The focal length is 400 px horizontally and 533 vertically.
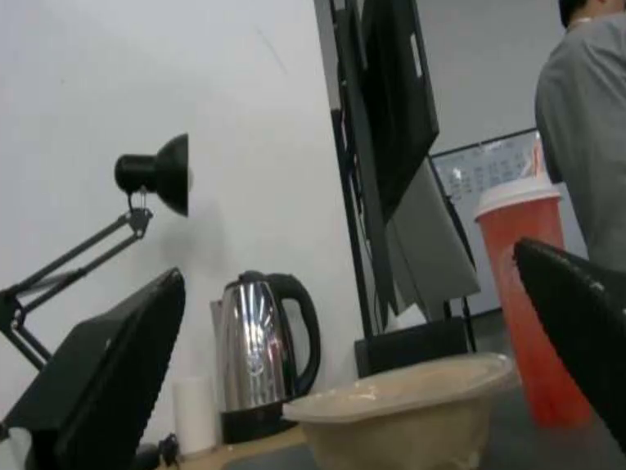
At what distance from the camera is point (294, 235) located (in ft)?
3.020

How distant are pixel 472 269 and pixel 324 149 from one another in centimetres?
117.4

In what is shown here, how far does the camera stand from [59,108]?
3.172 ft

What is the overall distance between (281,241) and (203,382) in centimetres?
30.7

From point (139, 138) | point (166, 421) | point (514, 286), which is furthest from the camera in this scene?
point (139, 138)

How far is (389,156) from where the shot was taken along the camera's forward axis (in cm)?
109.0

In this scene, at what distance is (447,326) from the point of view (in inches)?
30.96

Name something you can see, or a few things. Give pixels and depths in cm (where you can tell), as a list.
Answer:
- red drink cup (528, 310)
- shallow beige bowl (404, 422): 26.5 cm

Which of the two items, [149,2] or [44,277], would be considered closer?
[44,277]

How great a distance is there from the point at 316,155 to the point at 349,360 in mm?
360

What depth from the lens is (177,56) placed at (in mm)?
989

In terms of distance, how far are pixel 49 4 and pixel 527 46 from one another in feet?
11.383

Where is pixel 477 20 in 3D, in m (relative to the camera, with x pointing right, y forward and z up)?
(1.401, 3.380, 1.372)

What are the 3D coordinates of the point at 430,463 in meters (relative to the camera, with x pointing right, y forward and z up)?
(0.079, 0.268, -0.115)

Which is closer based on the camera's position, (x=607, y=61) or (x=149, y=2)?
(x=149, y=2)

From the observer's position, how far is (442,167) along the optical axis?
2855mm

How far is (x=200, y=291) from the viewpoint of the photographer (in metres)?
0.905

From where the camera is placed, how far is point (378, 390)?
409 mm
